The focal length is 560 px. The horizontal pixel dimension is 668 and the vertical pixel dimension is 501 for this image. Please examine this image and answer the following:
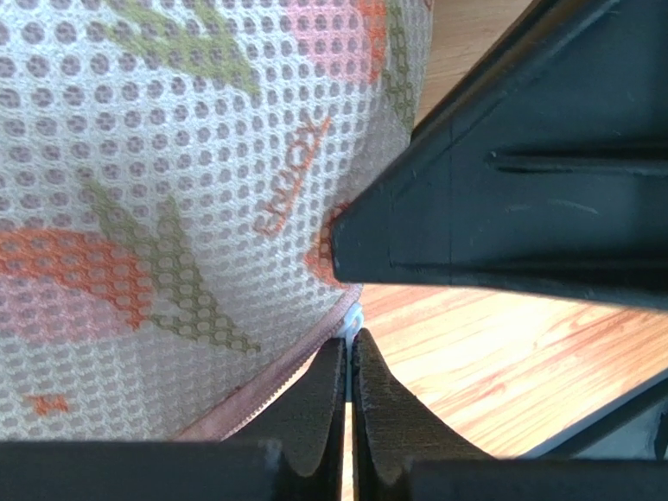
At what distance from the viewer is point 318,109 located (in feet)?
0.400

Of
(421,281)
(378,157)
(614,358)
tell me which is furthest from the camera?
(614,358)

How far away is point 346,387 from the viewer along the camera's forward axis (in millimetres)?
110

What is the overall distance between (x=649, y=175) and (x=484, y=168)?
27 millimetres

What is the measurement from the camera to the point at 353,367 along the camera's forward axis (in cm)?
11.7

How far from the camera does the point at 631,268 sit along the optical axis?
0.328 ft

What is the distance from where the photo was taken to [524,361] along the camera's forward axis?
248 millimetres

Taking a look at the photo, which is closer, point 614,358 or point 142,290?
point 142,290

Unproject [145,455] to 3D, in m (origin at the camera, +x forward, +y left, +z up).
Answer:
(0.033, 0.011, -0.012)

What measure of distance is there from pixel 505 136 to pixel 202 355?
8.2cm

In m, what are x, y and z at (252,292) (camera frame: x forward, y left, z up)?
(0.129, 0.019, -0.010)

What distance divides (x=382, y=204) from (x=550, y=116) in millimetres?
33

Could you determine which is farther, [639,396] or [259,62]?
[639,396]

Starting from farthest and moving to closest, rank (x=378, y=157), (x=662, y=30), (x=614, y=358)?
(x=614, y=358) > (x=378, y=157) > (x=662, y=30)

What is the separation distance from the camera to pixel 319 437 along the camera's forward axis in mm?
79

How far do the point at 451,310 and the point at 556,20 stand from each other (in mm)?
134

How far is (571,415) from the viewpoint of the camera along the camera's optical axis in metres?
0.291

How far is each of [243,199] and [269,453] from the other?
91 millimetres

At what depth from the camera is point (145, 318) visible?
0.400ft

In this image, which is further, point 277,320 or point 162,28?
point 277,320

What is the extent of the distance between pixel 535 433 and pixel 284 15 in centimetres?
24.4

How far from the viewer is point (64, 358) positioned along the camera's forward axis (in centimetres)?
11.7

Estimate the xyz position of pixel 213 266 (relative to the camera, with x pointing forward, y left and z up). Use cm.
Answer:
(12.3, 2.6, -0.4)
